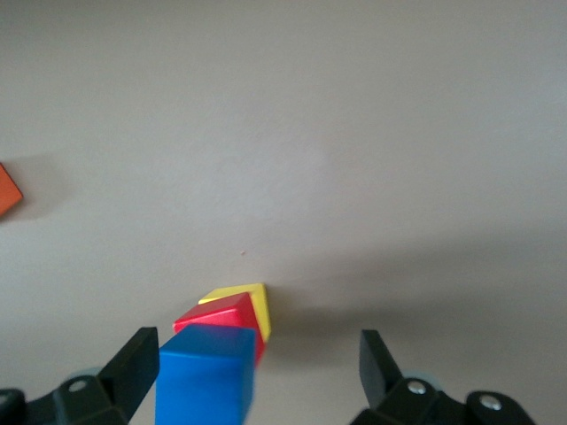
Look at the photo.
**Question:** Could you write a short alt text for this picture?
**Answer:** Colorful blocks sit on a plain pale surface near a gripper's black fingers.

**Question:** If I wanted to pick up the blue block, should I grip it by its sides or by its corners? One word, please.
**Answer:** Sides

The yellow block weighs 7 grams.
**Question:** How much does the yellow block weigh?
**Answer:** The yellow block weighs 7 grams.

**Question:** From the camera, how far is the royal-blue matte cube located at [205, 374]?
**Answer:** 7.0 in

**Question:** quick check: the bright-yellow matte cube located at [257, 304] or the deep-red matte cube located at [220, 316] closer to cam?
**Answer:** The deep-red matte cube

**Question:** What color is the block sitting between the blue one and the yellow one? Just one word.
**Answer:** Red

**Question:** Estimate depth: the spot at pixel [291, 217].
**Answer:** 13.0 in

**Question:** depth from camera for the spot at pixel [242, 348]
**Answer:** 7.5 in

